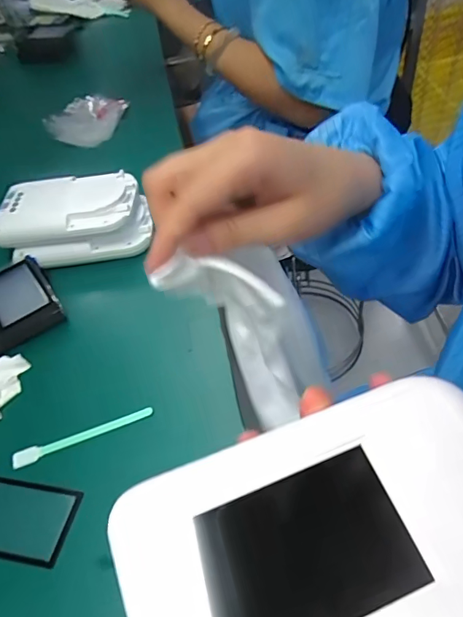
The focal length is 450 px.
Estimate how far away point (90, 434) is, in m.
0.386
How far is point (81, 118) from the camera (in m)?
0.643
